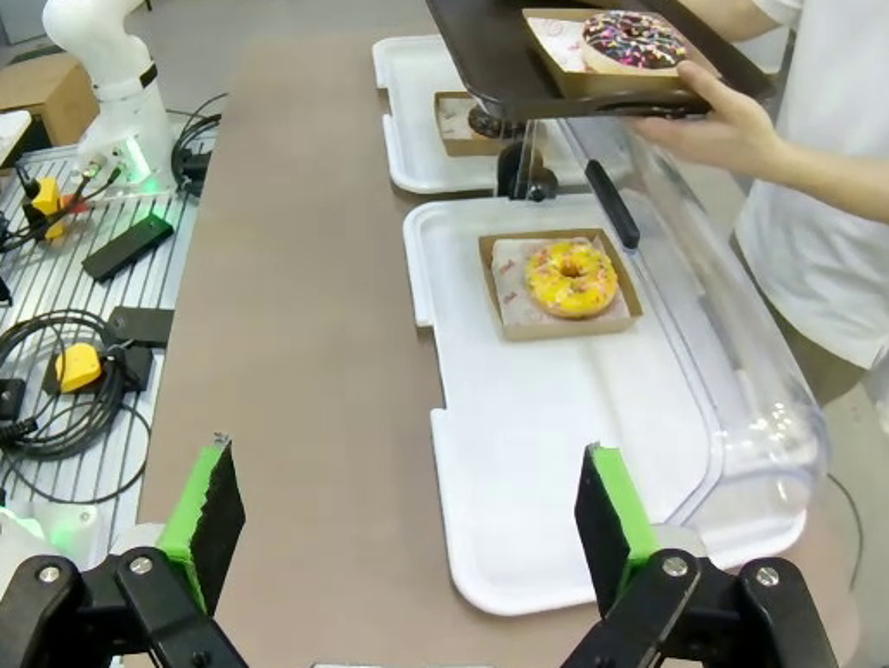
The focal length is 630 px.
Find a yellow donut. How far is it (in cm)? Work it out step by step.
Position in the image: (571, 276)
Edge pixels: (526, 279), (616, 279)
Apparent size = 616 − 526 = 90 px
Real size ≈ 9.3 cm
Depth = focal length × real size / apparent size = 630 × 9.3 / 90 = 65.1 cm
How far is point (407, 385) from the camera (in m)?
0.57
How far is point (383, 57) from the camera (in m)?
1.00
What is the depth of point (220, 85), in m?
2.89
